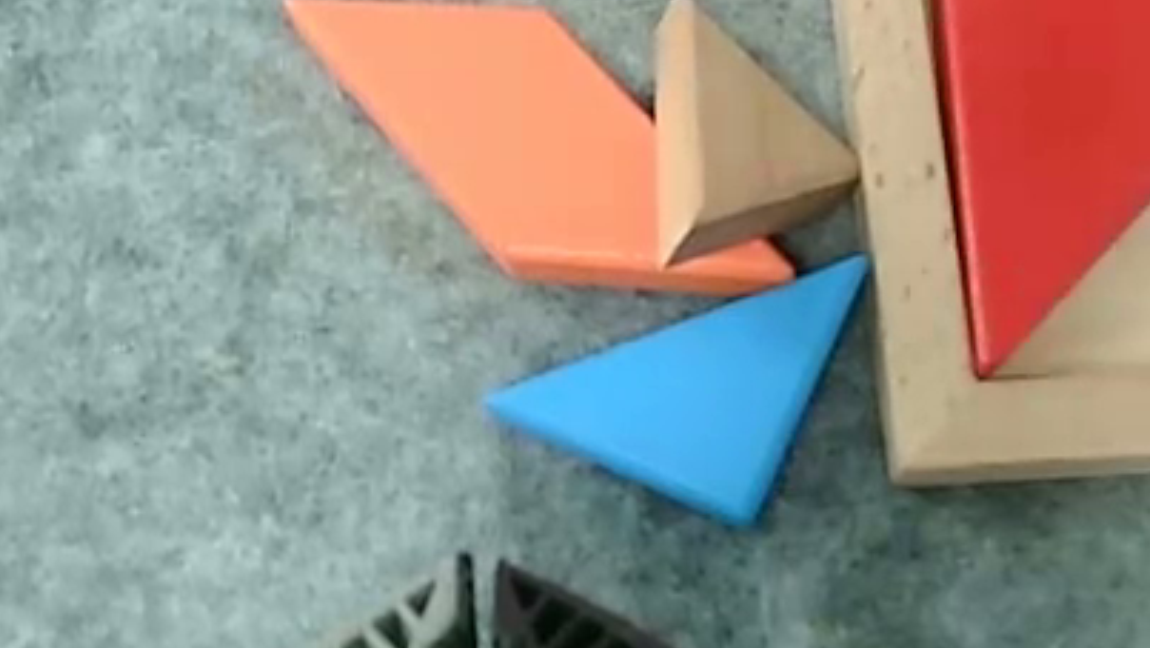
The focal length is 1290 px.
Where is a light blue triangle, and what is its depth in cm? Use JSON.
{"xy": [700, 401], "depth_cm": 14.8}
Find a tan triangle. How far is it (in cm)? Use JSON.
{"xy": [729, 149], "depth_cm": 14.8}
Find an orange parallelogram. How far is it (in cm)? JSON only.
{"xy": [515, 132], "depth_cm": 15.9}
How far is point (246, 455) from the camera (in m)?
0.16
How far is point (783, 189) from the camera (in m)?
0.15
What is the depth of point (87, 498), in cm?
16.1
